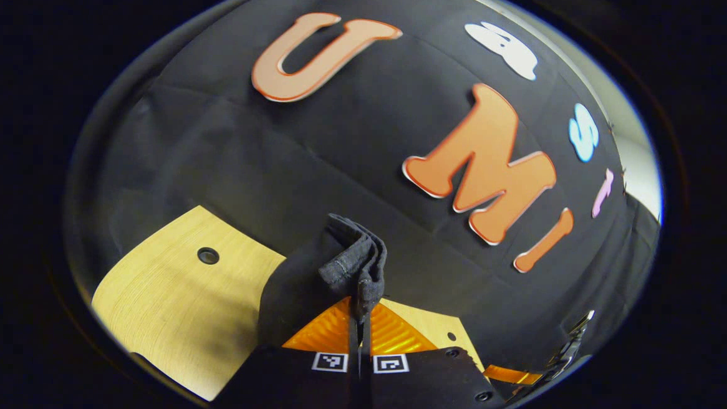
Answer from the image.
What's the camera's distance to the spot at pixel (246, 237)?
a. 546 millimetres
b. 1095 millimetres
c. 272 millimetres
a. 546 millimetres
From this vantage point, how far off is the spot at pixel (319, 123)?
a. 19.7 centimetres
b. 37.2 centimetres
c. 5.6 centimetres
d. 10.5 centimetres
b. 37.2 centimetres
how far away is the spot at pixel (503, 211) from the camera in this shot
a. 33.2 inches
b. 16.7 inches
b. 16.7 inches
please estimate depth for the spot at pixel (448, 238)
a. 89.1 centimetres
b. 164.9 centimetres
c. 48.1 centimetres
c. 48.1 centimetres
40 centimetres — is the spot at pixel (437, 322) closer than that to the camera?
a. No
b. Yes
a. No
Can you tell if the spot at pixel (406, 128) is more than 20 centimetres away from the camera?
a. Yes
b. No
a. Yes
